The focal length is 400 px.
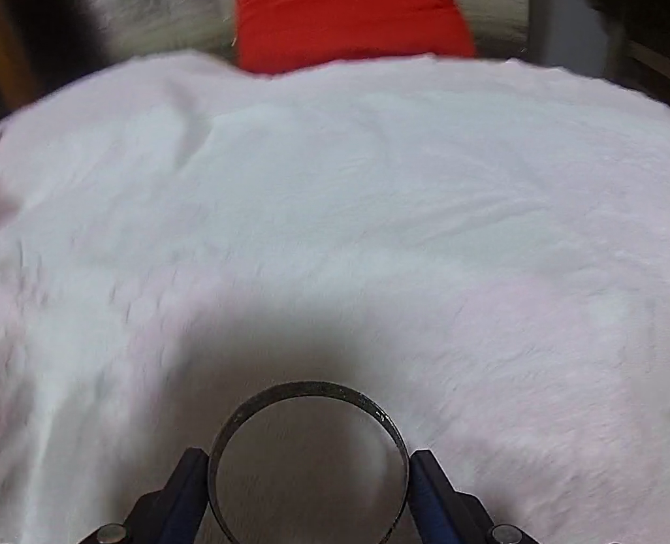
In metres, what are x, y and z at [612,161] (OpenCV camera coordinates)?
(0.216, -0.097, 0.251)

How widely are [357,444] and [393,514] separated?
28mm

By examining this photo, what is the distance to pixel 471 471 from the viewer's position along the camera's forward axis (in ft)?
0.384

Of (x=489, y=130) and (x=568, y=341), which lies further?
(x=489, y=130)

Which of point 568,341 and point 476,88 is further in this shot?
point 476,88

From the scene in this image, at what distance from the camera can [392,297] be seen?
0.569ft

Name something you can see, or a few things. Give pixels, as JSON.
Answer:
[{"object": "bangle", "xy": [308, 477]}]

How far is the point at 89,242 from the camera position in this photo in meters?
0.263

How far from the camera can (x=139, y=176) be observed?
1.078 feet

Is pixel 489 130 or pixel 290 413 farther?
pixel 489 130

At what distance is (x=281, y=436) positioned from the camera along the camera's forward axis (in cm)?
13.2

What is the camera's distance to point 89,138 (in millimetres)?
423

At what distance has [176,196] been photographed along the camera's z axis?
27.8cm

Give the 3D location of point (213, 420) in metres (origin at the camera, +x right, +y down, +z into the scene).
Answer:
(-0.048, 0.058, 0.146)

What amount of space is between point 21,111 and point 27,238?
414 mm

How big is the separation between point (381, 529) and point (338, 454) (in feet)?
0.100

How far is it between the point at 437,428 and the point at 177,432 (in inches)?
4.03

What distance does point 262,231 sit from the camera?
0.221 metres
